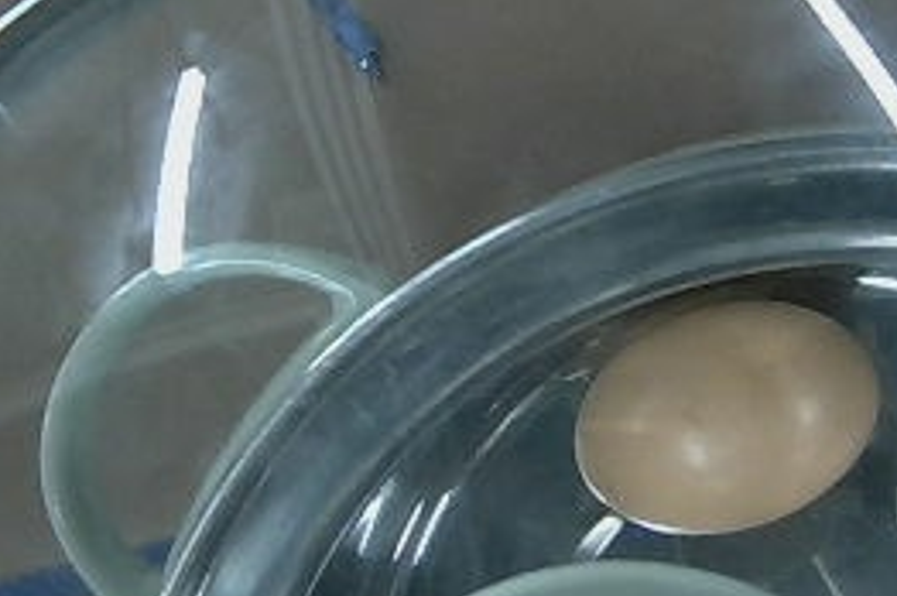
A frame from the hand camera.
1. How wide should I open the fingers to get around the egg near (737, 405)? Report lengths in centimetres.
Approximately 5.2 centimetres
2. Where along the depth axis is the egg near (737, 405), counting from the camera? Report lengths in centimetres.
Approximately 26.6 centimetres
